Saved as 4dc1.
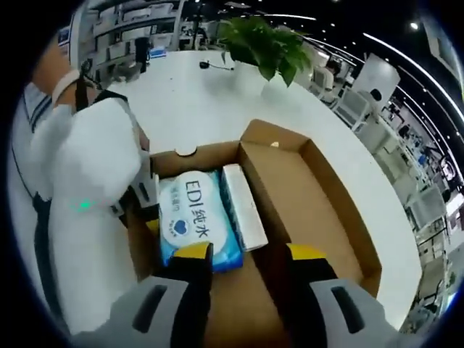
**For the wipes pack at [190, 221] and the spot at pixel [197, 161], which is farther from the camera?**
The spot at pixel [197, 161].

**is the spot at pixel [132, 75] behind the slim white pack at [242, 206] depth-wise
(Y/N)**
Y.

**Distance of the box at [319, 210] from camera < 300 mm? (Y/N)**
Y.

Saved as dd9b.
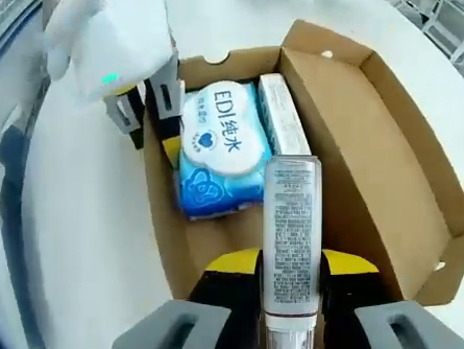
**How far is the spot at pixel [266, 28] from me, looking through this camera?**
~377 mm.

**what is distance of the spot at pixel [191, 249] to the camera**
~220 mm.

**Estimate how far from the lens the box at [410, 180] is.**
~177 mm.

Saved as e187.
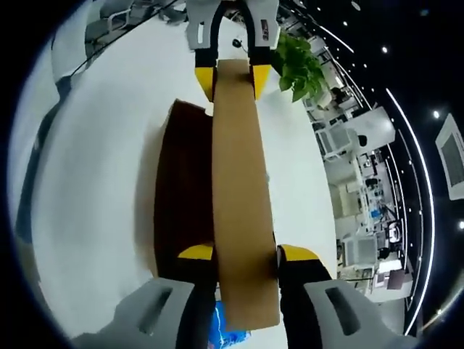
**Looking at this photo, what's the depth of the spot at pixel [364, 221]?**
~1864 mm.

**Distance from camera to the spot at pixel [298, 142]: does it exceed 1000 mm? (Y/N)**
N.

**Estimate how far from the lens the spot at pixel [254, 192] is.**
~104 mm.

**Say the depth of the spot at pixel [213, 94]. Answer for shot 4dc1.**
~473 mm.

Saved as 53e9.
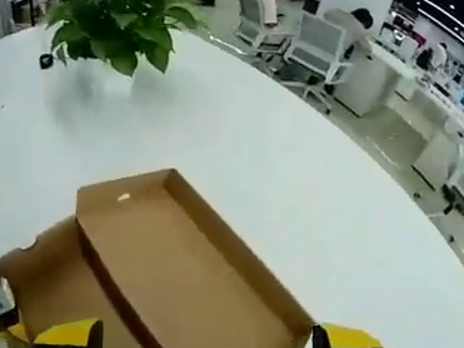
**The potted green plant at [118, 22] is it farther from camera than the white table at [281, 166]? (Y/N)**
N.

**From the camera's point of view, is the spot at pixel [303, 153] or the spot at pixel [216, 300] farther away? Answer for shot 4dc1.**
The spot at pixel [303, 153].

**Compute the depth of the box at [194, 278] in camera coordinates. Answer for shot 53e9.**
~299 mm.

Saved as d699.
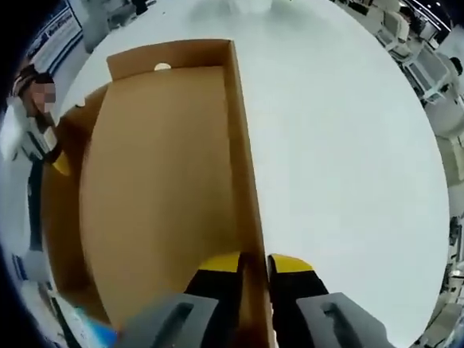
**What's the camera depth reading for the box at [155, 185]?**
~145 mm.

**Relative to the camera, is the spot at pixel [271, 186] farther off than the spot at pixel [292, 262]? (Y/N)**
Y.

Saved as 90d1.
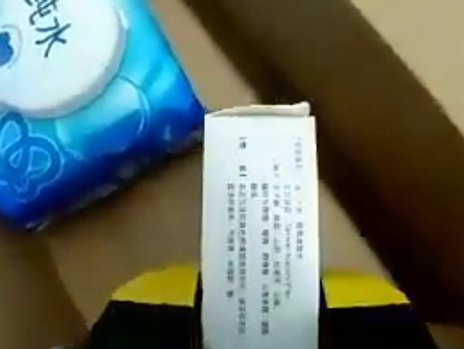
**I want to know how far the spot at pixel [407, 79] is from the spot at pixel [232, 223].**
~59 mm.

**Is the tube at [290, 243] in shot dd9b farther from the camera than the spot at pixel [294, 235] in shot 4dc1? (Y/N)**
N.

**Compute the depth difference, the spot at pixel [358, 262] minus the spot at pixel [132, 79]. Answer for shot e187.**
~1080 mm.

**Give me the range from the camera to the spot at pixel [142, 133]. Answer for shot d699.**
~157 mm.

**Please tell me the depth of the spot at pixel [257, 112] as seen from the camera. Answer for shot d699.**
~222 mm.

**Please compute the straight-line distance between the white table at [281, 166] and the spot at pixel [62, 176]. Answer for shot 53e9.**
~446 mm.

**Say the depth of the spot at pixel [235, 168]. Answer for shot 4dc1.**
~210 mm.

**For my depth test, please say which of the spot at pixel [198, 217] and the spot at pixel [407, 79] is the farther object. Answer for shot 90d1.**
The spot at pixel [198, 217].

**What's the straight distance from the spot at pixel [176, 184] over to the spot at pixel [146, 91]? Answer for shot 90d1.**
~57 mm.

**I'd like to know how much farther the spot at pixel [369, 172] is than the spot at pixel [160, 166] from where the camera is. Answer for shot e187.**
~3406 mm.

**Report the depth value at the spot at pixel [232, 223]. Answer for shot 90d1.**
~96 mm.

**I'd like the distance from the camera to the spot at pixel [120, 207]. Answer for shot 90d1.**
~171 mm.

